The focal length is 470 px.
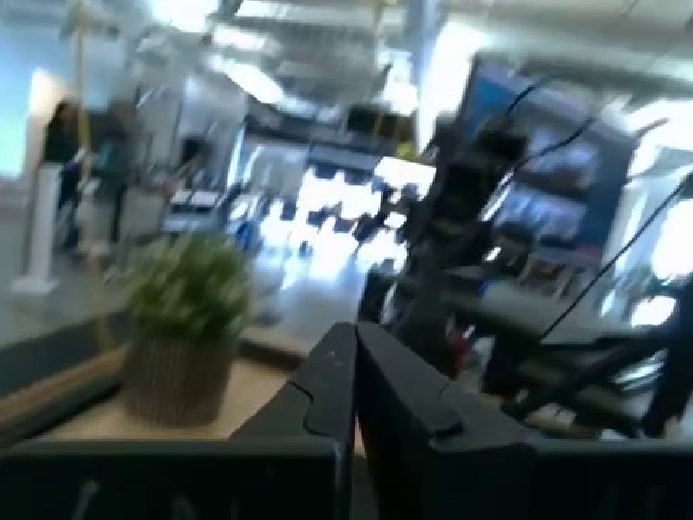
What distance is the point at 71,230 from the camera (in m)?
4.403

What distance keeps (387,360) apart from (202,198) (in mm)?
5426

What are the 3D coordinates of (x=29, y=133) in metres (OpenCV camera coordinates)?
(-3.532, -1.411, 4.924)

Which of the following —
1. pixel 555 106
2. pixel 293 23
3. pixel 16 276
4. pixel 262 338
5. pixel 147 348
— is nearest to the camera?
pixel 147 348

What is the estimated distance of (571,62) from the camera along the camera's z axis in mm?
4219

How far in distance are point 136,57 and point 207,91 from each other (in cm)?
83.4

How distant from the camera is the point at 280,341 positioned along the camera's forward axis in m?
0.912

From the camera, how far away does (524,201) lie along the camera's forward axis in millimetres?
1223

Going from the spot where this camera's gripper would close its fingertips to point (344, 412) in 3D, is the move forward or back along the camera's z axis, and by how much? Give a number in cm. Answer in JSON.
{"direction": "back", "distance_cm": 4.6}

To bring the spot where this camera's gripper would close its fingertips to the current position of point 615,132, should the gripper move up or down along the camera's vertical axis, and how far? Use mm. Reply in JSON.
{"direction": "up", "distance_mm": 371}

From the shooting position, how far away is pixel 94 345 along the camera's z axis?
8.643 ft

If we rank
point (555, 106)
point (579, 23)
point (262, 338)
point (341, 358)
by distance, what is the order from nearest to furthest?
point (341, 358)
point (262, 338)
point (555, 106)
point (579, 23)

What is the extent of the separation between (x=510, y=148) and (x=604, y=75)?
4487mm

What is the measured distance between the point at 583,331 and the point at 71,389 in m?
0.991

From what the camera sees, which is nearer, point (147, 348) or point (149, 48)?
point (147, 348)

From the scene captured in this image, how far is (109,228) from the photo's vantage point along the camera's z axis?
177.69 inches

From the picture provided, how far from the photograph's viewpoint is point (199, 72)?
507.7 cm

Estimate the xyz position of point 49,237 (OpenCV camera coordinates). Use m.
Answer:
(-2.243, -0.170, 3.353)

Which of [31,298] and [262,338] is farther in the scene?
[31,298]

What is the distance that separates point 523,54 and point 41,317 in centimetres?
441.1

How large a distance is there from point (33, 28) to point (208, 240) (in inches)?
231.35

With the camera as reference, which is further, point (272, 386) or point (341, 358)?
point (272, 386)

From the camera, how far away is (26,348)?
7.823 feet

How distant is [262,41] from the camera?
5.038m

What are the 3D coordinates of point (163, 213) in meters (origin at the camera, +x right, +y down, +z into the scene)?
(-1.989, -0.511, 4.941)

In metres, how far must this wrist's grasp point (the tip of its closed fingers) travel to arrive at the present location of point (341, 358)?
0.028

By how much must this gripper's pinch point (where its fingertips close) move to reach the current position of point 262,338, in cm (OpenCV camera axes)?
(-16.4, 13.0, 77.1)
